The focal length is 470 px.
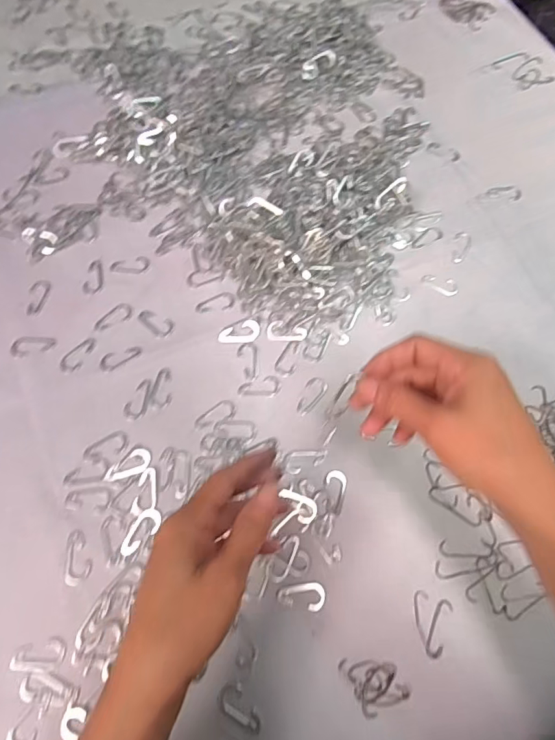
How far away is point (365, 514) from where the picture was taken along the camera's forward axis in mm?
385

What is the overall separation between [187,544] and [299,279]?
10.97 inches

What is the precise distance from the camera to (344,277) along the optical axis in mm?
459

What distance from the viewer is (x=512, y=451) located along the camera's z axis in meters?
0.24

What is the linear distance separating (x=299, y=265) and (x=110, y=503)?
26.8 centimetres

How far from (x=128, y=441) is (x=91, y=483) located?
0.146 feet

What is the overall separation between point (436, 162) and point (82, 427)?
0.46 metres

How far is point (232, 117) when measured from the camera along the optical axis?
1.743ft

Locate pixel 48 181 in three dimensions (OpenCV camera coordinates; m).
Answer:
(-0.244, -0.201, 0.500)

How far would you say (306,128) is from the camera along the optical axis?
0.54m

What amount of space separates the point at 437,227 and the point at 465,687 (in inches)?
16.23

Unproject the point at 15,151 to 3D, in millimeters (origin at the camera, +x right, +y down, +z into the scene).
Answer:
(-284, -237, 508)

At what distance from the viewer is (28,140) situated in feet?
1.69

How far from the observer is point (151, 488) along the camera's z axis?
389 mm

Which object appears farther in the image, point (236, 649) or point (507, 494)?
point (236, 649)

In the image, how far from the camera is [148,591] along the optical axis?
0.24 meters

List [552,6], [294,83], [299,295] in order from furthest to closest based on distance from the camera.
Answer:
[552,6] > [294,83] > [299,295]

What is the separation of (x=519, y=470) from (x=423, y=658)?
7.83 inches

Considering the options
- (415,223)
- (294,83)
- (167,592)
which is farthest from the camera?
(294,83)

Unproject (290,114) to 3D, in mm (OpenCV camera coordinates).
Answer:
(15, -297, 546)

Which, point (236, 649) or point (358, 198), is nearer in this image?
point (236, 649)

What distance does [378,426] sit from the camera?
300 millimetres

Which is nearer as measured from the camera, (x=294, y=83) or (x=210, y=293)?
(x=210, y=293)
